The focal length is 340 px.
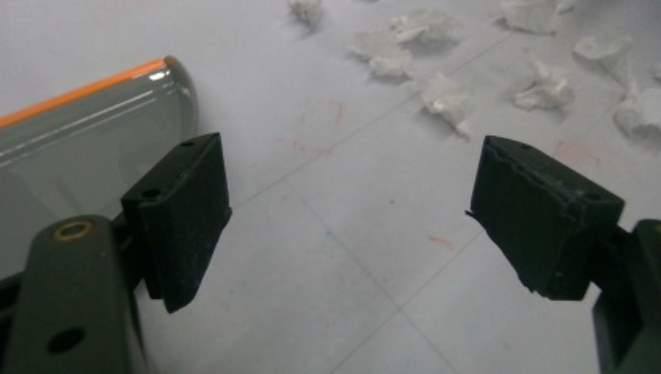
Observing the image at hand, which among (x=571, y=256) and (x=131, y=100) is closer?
(x=571, y=256)

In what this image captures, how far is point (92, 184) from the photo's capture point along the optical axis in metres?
0.188

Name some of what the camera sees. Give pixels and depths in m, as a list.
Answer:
- dustpan [86, 141]: 0.204 m

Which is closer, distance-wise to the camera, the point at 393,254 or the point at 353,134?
the point at 393,254

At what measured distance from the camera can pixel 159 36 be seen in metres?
0.263

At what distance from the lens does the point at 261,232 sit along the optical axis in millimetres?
175

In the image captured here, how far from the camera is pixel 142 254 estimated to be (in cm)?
7.6

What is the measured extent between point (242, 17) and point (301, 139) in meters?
0.141

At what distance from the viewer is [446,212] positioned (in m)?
0.183

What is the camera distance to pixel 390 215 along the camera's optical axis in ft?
0.597

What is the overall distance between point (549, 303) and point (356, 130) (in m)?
0.138

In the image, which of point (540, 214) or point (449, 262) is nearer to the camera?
point (540, 214)

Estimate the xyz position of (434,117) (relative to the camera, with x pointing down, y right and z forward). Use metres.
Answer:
(-0.046, 0.068, 0.222)

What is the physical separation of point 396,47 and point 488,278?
169mm

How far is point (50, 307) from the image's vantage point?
0.053 metres

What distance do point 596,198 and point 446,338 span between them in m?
0.101

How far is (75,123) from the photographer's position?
20.9 centimetres

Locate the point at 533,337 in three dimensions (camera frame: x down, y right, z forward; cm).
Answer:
(6.7, 9.1, 14.9)
